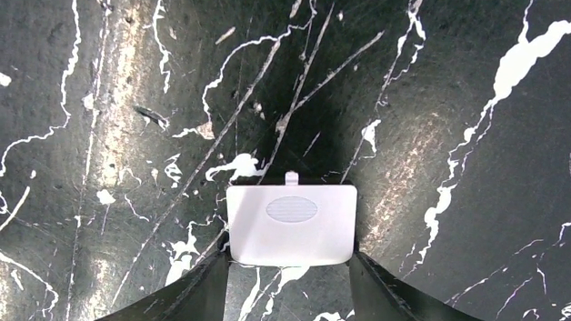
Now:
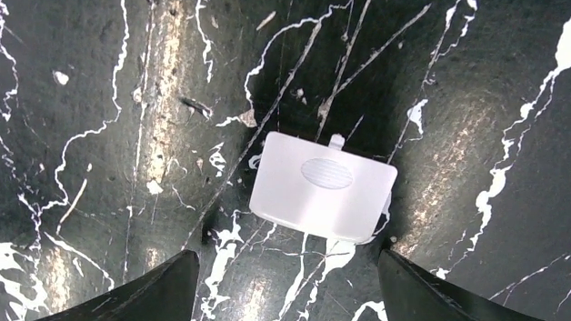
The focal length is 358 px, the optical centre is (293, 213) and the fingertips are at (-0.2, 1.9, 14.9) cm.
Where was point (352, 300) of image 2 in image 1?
[307, 311]
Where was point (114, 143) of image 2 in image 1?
[61, 150]
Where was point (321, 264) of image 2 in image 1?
[277, 276]
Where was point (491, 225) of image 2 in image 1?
[438, 240]
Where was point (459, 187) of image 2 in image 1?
[409, 203]
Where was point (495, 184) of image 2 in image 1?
[442, 201]
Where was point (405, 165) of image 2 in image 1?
[359, 181]
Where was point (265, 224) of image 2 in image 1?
[222, 236]
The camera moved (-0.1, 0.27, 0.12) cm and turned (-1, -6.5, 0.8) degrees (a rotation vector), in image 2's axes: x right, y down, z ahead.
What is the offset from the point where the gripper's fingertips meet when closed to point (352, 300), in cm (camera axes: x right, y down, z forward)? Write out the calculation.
Same point in image 1: (307, 311)
Lens distortion: small
Corrected for the turn = (307, 311) rotated by (1, 6.5, -0.8) degrees = (349, 305)
Parallax in y = 305 - 300 = 5 px, too small to triangulate
Depth ~ 16.5 cm
Right of the camera = (x - centre x) * depth / focal length = (352 - 293) * 16.5 / 358 = 2.7 cm
Down from the camera = (y - centre y) * depth / focal length = (300 - 213) * 16.5 / 358 = 4.0 cm
From the fingertips = (right, down, depth) - fingertips = (2.7, 4.0, 16.5) - (-0.2, 1.9, 14.9) = (2.9, 2.1, 1.6) cm
Would the fingertips close on that exact spot? no
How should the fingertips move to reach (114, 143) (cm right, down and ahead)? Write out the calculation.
Same point in image 1: (61, 150)
Lens distortion: small
Corrected for the turn = (61, 150) rotated by (1, 6.5, -0.8) degrees = (114, 150)
Parallax in y = 150 - 143 = 7 px, too small to triangulate
Depth ~ 13.5 cm
Right of the camera = (x - centre x) * depth / focal length = (114 - 293) * 13.5 / 358 = -6.8 cm
Down from the camera = (y - centre y) * depth / focal length = (143 - 213) * 13.5 / 358 = -2.6 cm
From the fingertips = (right, down, depth) - fingertips = (-6.8, -2.6, 13.5) - (-0.2, 1.9, 14.9) = (-6.6, -4.5, -1.4) cm
Would the fingertips close on that exact spot? no
